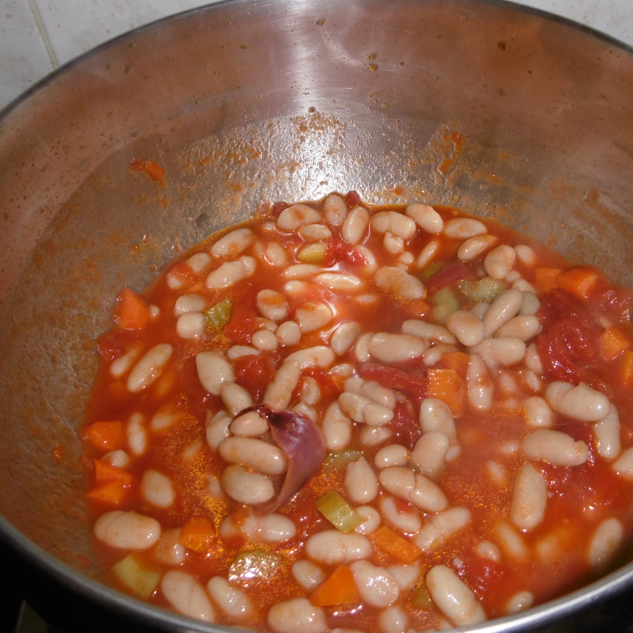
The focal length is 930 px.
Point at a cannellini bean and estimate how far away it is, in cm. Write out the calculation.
Position in the image: (528, 497)
Edges: (526, 529), (530, 464)
Span in the image = sqrt((530 - 526)^2 + (529 - 464)^2) = 65 px
Actual span: about 1.5 cm
Distance from the camera = focal length * actual span / span in the image = 930 * 1.5 / 65 = 21.5 cm
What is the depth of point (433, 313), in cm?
25.7
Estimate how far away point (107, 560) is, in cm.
21.5
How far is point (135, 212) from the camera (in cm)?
26.1
